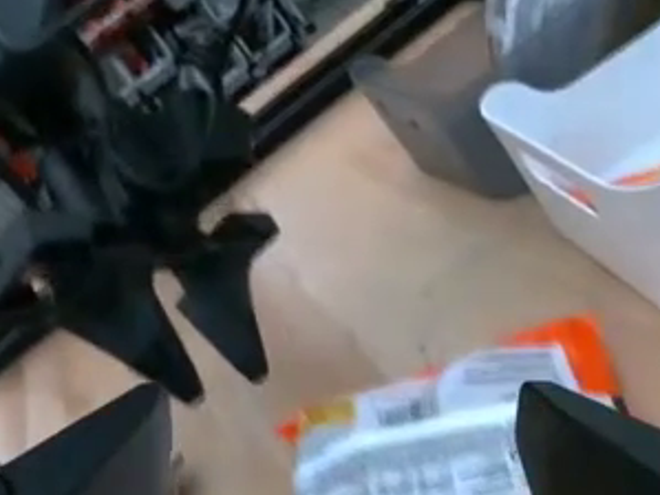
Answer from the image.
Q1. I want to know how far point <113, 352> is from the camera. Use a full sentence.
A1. Point <113, 352> has a depth from the camera of 12.9 inches.

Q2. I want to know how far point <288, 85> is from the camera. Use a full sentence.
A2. Point <288, 85> has a depth from the camera of 29.2 inches.

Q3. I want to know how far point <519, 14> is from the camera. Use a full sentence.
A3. Point <519, 14> has a depth from the camera of 17.8 inches.

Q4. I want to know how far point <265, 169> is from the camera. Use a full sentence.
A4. Point <265, 169> has a depth from the camera of 26.0 inches.

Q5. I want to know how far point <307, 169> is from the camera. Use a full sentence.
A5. Point <307, 169> has a depth from the camera of 24.2 inches.

